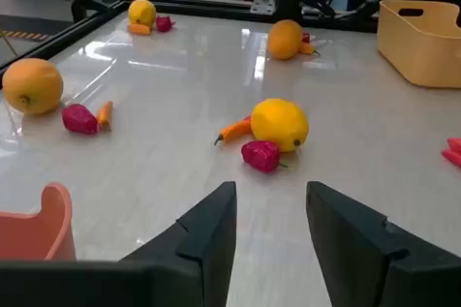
find the forward offset of the lemon at pixel (278, 122) from the fingertips along the approach axis
Use centimetres. Approx. 19.4 cm
Left or right of the claw is the lemon at pixel (278, 122)? Right
